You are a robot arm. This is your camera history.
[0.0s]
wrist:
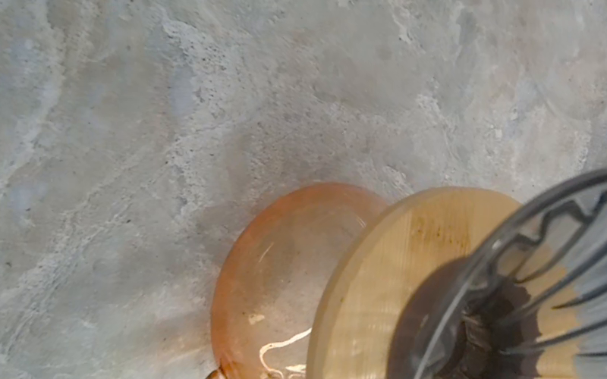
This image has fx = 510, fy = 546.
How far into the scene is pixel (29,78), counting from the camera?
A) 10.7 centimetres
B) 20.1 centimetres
B

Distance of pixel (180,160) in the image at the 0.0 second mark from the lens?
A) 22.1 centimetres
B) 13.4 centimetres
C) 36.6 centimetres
A

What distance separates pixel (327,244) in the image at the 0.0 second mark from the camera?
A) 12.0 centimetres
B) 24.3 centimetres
B

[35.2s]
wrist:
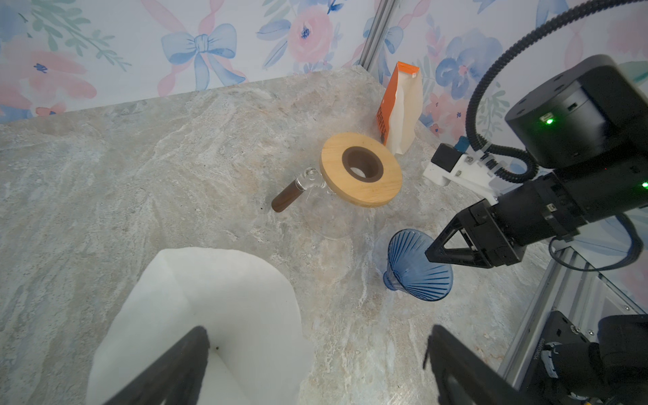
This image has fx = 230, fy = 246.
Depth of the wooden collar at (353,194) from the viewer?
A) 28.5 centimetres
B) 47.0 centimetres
A

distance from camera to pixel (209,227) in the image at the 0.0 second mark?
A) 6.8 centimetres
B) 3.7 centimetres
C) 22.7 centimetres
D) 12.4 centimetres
C

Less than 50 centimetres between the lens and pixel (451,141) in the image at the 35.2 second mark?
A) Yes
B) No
B

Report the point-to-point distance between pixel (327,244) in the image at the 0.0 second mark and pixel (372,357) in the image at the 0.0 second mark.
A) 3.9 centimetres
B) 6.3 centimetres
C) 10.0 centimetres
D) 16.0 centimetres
C

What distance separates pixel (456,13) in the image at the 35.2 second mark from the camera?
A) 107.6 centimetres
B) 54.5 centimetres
B

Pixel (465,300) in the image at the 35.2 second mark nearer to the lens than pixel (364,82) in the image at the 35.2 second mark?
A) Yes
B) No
A

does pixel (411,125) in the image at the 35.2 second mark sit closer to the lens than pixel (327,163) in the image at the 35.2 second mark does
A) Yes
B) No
B

